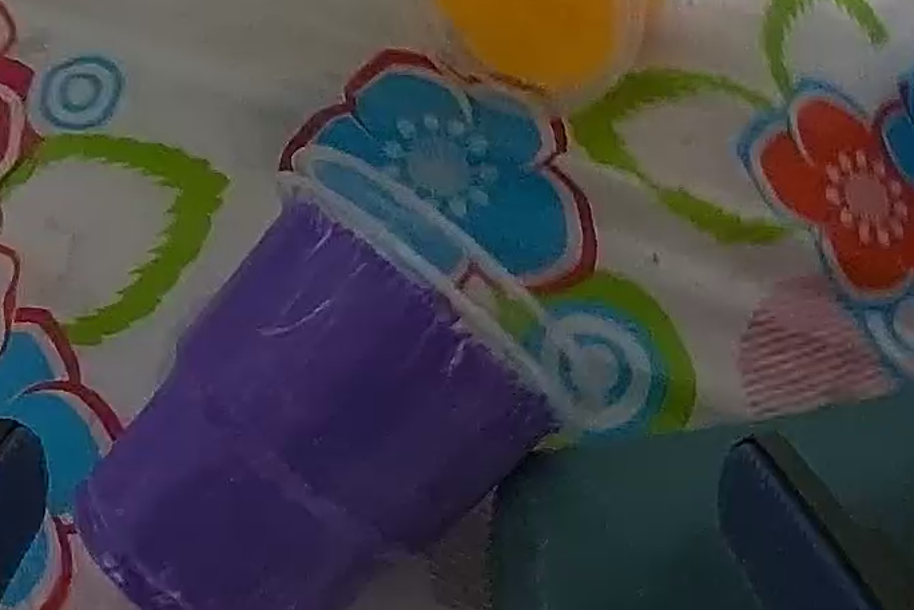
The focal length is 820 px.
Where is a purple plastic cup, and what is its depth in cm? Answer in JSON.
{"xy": [342, 403], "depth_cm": 12.3}
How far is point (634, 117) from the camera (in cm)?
22.3
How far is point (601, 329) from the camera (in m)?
0.19
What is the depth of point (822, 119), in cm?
22.3
